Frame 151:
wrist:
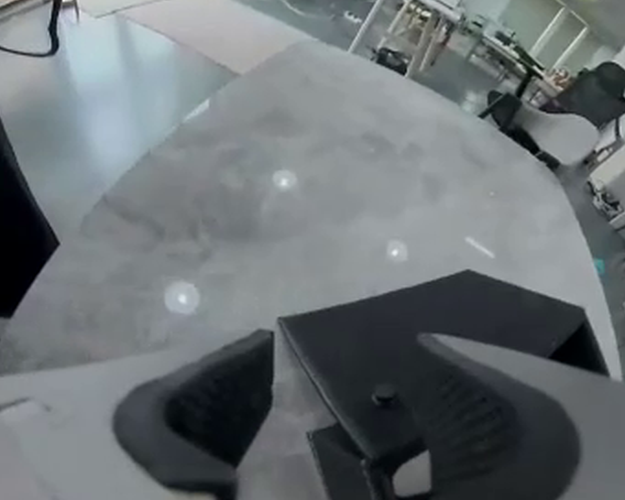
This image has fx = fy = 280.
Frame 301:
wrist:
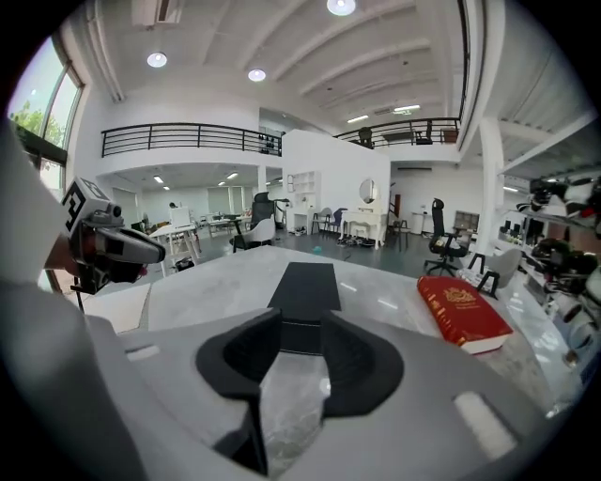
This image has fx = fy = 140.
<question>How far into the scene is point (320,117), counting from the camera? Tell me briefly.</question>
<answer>Its depth is about 6118mm.</answer>
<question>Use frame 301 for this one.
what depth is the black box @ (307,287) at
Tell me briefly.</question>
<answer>Maybe 295mm.</answer>
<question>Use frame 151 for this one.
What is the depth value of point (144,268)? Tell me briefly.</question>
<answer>198mm, roughly.</answer>
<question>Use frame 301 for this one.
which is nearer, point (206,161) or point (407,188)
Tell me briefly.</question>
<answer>point (206,161)</answer>
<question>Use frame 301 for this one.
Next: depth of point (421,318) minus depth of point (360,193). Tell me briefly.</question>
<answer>Close to -3102mm.</answer>
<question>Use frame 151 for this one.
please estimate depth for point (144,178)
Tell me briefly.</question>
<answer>Estimated at 226mm.</answer>
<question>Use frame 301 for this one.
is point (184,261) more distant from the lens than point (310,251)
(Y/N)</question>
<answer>N</answer>
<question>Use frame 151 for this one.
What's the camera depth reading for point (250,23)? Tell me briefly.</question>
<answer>Depth: 1761mm.</answer>
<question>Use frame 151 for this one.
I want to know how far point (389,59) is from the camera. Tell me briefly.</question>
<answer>1863mm.</answer>
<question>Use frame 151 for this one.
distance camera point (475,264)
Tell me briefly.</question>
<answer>About 290mm.</answer>
